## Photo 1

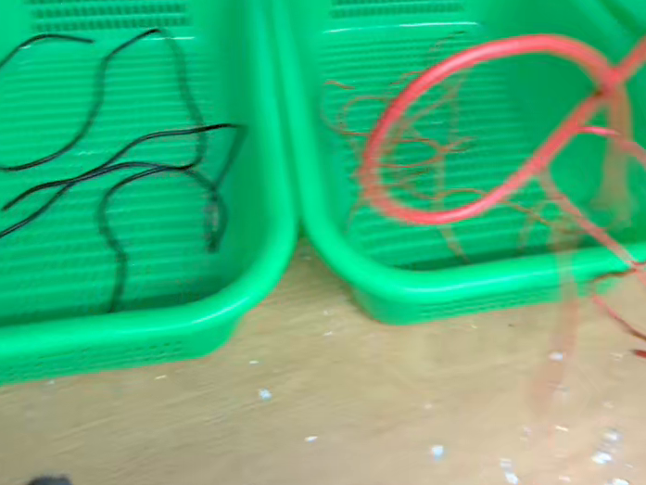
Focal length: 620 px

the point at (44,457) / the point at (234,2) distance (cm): 33.9
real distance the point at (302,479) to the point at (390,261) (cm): 14.6
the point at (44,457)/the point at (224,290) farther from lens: point at (44,457)
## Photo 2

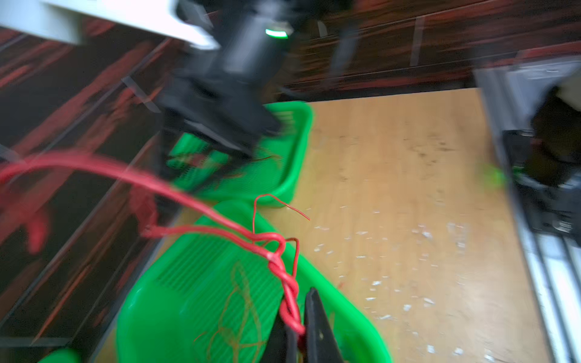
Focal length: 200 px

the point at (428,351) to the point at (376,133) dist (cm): 40.2
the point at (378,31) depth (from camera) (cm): 50.1
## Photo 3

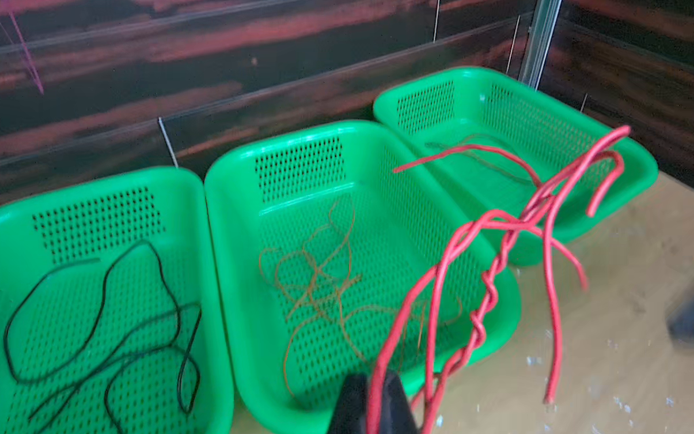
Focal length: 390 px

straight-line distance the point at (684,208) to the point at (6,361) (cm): 89.8
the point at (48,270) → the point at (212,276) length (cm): 27.6
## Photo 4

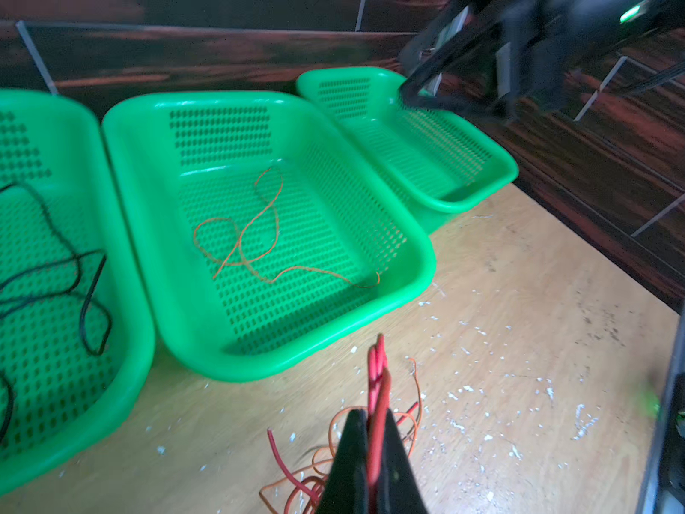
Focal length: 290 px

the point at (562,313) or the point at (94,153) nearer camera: point at (94,153)
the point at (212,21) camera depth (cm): 41.3
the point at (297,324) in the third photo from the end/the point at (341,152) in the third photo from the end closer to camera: point at (297,324) in the third photo from the end
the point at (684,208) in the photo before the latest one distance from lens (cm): 56.3
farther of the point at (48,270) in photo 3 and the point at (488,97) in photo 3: point at (488,97) in photo 3
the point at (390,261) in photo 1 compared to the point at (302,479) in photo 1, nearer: point at (302,479) in photo 1
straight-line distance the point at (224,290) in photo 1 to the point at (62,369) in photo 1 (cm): 12.8
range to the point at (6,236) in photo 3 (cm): 48.2
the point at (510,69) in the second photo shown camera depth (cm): 49.0
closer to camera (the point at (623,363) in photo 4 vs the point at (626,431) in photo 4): point at (626,431) in photo 4
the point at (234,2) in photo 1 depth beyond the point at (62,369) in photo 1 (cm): 12.6
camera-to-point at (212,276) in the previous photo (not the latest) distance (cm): 39.8
